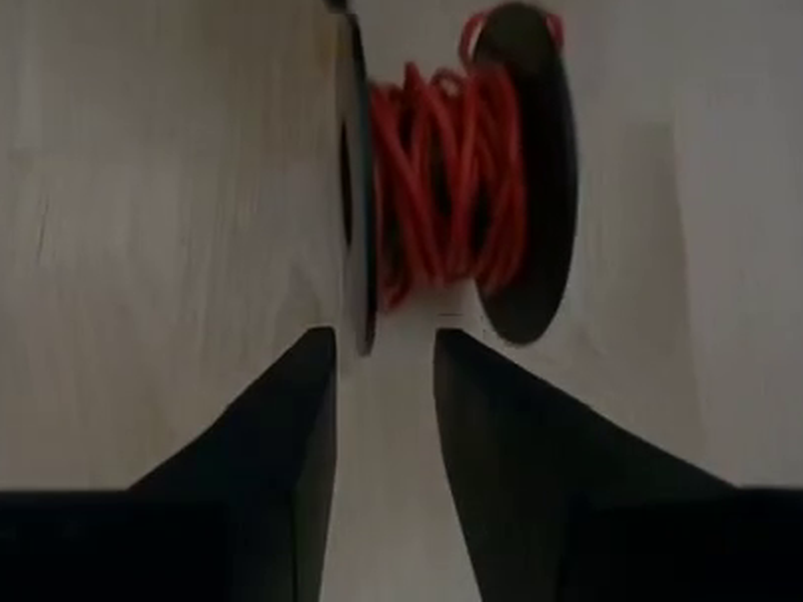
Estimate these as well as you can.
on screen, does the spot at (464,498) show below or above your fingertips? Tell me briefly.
In the image, the spot at (464,498) is below the fingertips.
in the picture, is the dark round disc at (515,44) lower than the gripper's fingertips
No.
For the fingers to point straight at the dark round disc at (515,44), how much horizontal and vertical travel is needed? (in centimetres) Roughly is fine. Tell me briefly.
2 centimetres right and 5 centimetres up, then it's aligned.
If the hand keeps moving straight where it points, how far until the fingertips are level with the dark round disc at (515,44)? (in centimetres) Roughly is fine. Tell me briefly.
3 centimetres forward.
